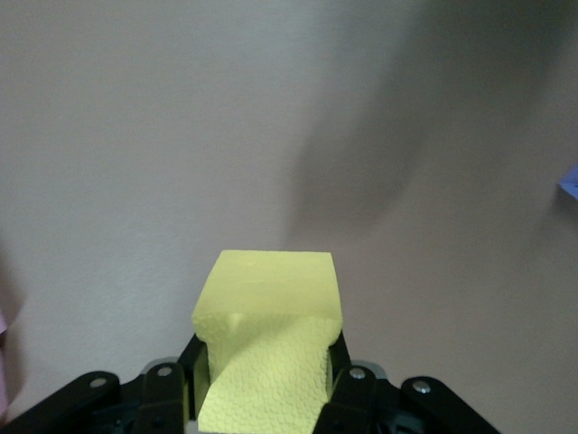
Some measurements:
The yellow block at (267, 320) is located 3.7 cm from the end effector's fingertips.
